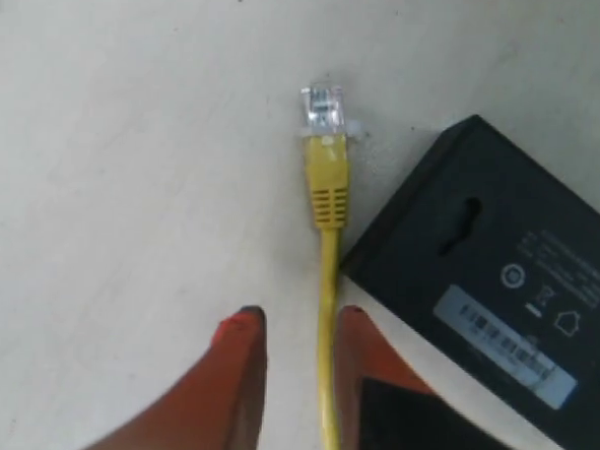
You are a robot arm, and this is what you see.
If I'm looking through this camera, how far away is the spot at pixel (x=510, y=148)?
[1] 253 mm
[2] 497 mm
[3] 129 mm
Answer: 3
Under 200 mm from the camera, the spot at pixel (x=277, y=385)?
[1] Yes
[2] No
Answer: 1
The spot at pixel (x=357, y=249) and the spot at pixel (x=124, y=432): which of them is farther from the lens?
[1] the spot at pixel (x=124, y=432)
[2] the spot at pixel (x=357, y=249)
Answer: 2
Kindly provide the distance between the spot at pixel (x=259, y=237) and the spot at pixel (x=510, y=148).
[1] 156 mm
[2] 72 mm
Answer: 2
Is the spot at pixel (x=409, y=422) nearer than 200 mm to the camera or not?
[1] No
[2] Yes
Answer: 2
